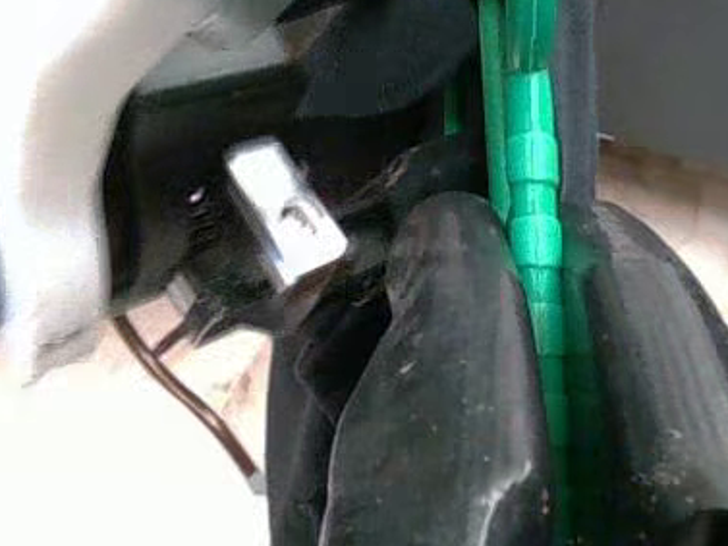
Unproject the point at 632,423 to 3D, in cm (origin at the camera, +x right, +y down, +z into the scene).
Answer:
(2.1, 1.2, 5.9)

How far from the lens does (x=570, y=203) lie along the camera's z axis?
0.284 ft

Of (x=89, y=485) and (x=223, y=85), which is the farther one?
(x=89, y=485)

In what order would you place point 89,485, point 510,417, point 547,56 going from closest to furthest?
point 510,417, point 547,56, point 89,485

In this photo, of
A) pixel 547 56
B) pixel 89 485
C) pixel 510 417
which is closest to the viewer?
pixel 510 417

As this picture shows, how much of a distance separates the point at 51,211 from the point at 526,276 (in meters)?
0.06

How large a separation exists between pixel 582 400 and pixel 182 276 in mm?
75

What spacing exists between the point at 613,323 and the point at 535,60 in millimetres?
40

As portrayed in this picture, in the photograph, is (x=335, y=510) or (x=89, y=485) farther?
(x=89, y=485)

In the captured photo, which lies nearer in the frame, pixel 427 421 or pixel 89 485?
pixel 427 421

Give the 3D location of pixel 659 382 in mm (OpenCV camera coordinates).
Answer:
(23, 9, 59)

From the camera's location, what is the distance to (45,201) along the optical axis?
0.09 metres

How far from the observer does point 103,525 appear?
0.94m

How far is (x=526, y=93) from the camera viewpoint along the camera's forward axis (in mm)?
92

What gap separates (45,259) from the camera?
96mm

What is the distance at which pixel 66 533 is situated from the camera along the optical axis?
92.9 cm

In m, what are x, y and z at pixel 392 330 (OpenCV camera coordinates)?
(0.003, 0.005, 0.068)

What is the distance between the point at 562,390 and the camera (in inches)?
2.86

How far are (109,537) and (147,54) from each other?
944 millimetres

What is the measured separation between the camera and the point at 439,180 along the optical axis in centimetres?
12.4

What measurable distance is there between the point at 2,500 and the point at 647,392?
3.389ft

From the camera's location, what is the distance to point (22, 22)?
0.265ft
